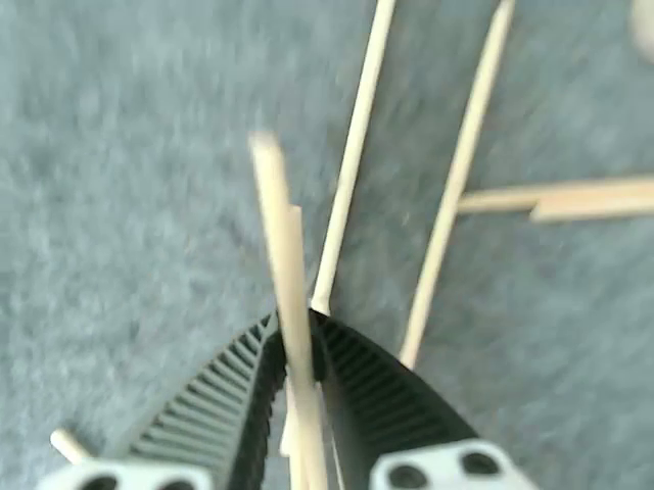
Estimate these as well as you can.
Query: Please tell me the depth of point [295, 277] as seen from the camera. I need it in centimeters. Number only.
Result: 11.2
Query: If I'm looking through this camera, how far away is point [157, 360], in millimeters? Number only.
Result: 173
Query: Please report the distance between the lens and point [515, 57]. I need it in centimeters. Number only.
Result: 17.1
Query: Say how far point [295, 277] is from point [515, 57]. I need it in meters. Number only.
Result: 0.124
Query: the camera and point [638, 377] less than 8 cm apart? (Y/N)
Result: N
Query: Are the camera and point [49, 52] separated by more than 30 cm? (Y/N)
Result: N
